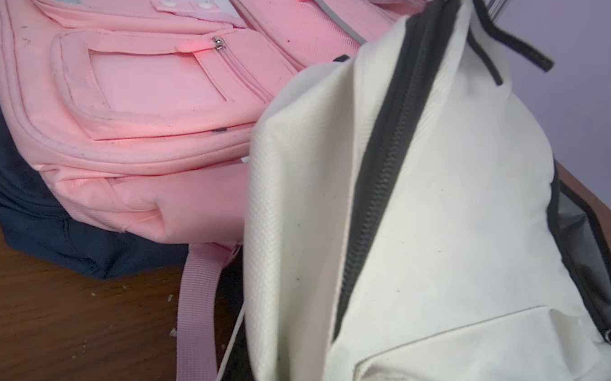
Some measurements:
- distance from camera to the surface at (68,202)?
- 16 cm.
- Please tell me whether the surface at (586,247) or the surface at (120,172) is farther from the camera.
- The surface at (586,247).
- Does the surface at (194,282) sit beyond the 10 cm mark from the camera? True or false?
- True.
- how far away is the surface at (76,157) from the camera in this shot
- 15 cm.
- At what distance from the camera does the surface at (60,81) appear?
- 17 cm.
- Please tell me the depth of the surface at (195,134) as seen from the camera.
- 19 cm.
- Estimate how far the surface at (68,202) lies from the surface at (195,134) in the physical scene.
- 8 cm.
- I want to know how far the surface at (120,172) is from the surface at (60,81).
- 6 cm.
